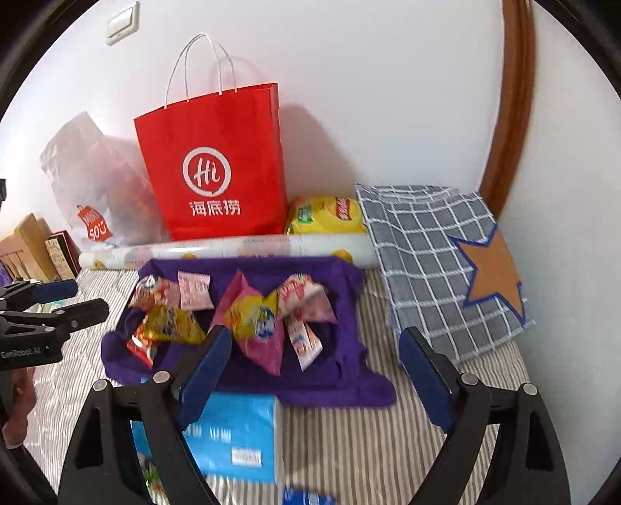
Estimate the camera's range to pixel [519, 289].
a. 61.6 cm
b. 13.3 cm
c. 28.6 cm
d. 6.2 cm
c
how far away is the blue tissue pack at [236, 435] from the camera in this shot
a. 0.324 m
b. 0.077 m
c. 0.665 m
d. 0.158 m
d
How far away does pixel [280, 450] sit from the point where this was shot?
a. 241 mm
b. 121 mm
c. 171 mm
c
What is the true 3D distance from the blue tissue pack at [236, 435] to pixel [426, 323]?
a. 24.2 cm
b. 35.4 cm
a
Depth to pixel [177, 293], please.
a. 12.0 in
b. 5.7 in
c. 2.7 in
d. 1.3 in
a
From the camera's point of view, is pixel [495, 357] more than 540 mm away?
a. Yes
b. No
b
